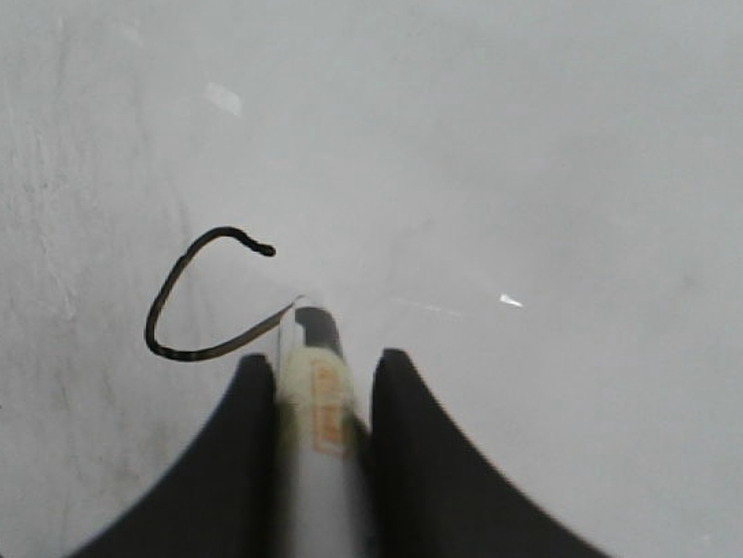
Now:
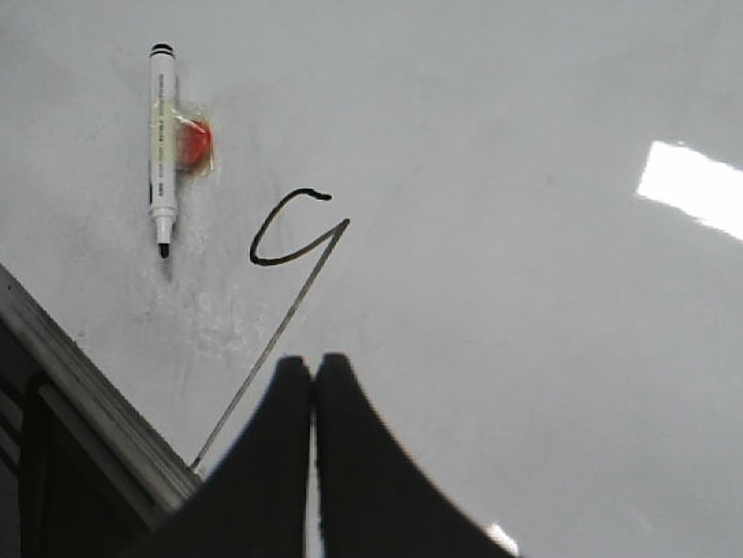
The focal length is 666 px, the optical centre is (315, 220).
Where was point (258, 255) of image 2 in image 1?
[159, 339]
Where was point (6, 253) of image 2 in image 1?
out of view
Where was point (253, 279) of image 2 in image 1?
[153, 380]
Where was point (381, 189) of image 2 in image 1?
[363, 252]
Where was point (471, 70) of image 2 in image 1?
[548, 16]
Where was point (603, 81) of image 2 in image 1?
out of view
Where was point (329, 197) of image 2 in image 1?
[271, 251]
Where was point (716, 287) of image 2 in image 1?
out of view
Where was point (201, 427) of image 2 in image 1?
out of view
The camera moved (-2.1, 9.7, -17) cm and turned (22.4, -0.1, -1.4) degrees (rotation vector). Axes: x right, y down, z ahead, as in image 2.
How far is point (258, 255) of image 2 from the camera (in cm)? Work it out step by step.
Match in image 1: (159, 339)
Lens distortion: small
Corrected for the turn = (159, 339) rotated by (-22.4, 0.1, 1.4) degrees = (128, 640)
Shift in y = 640 - 255 = 385 px
Pixels from centre = 640 - 220 = 420 px
Depth = (focal length × move down - pixels from centre × move ahead) / shift = (666 × 9.7 - 420 × (-17)) / 385 = (6460.2 - (-7140)) / 385 = 13600.2 / 385 = 35.3 cm
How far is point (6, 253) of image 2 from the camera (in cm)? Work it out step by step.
Match in image 1: out of view, so can't triangulate
Estimated depth ≈ 41.4 cm
